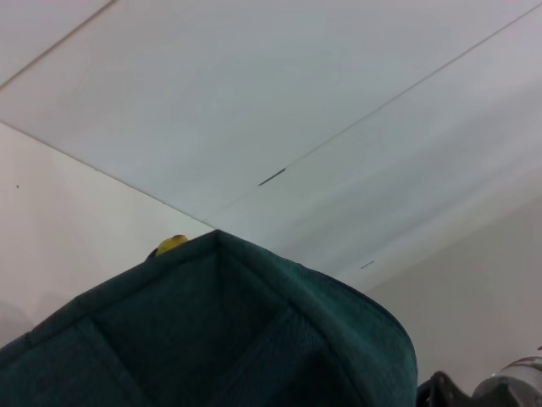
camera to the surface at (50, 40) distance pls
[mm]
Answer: Roughly 385mm
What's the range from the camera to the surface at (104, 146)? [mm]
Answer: Roughly 513mm
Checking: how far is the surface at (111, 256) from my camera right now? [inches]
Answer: Roughly 18.8in
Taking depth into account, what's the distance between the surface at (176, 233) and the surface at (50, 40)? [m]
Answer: Roughly 0.305m
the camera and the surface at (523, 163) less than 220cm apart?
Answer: Yes
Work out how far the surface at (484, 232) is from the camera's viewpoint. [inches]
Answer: Roughly 61.3in
